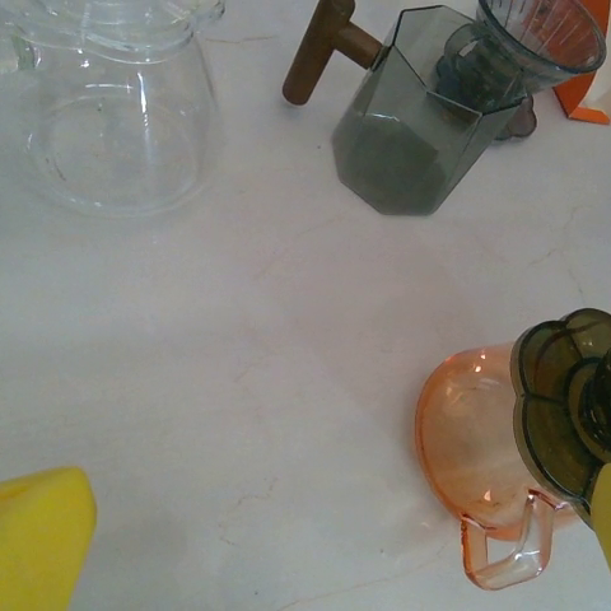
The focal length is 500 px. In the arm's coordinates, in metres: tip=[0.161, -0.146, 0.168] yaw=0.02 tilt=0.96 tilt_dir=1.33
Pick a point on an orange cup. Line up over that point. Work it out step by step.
Orange cup: pixel (474, 432)
Where the gripper would land: (225, 529)
Gap right in the picture ≈ 0.115 m
Gap up in the picture ≈ 0.044 m
Picture right, in the arm's axes = (cos(yaw), sin(yaw)) = (cos(0.02), sin(0.02)) = (1.000, 0.020)
Picture up, in the arm's axes = (-sin(yaw), cos(yaw)) = (-0.020, 1.000)
Move = gap right × picture right + gap up × picture up = 0.115 × (1.000, 0.020) + 0.044 × (-0.020, 1.000) = (0.114, 0.046) m
New position = tip + move = (0.161, -0.146) + (0.114, 0.046) = (0.275, -0.100) m
Distance to move = √(0.114² + 0.046²) = 0.123 m
Lined up to begin with (within 0.02 m)? 0.123 ≥ 0.02, so no
